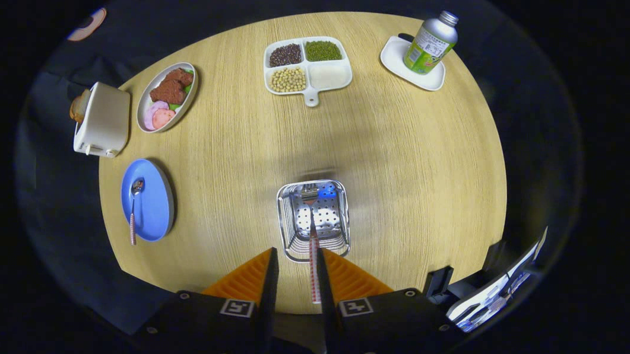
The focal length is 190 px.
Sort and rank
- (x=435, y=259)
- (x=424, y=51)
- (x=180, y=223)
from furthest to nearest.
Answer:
(x=180, y=223)
(x=435, y=259)
(x=424, y=51)

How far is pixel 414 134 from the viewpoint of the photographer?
286 mm

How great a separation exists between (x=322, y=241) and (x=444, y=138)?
0.284 m

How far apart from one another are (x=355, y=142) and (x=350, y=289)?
24.9 centimetres

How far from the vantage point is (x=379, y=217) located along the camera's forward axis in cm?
28.9

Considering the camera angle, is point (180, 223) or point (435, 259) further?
point (180, 223)

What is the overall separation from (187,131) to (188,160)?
72 millimetres

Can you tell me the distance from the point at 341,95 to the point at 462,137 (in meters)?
0.245

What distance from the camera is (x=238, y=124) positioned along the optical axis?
311 millimetres

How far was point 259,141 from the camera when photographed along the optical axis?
307 millimetres

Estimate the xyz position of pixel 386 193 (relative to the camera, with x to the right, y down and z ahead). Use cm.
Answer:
(11.1, 3.0, 28.9)

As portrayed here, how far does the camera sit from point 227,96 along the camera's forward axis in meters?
0.317

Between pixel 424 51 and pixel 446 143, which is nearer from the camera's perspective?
pixel 424 51

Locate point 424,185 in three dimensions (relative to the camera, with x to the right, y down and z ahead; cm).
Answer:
(18.1, 1.6, 28.4)

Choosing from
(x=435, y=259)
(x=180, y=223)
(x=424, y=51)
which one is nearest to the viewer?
(x=424, y=51)

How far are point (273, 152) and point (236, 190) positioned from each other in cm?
9.8

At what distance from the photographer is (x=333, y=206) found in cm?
28.0

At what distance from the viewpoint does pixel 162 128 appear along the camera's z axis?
297mm

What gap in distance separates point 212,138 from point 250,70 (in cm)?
17.3

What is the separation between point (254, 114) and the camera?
0.310 metres

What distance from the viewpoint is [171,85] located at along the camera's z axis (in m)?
0.296

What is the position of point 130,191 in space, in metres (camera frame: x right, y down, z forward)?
(-0.451, 0.045, 0.316)
